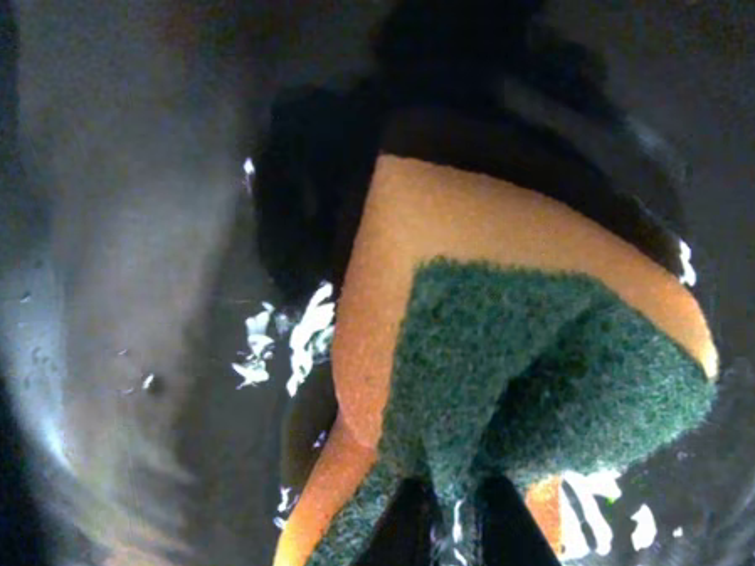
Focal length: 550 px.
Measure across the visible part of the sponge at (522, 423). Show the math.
Physical span ≈ 5.2 cm
Endpoints: (334, 376), (647, 454)
Span in pixels = √((647 − 334)² + (454 − 376)²) = 323 px
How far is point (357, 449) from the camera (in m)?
0.092
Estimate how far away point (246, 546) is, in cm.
13.4
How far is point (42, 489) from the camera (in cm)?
12.2
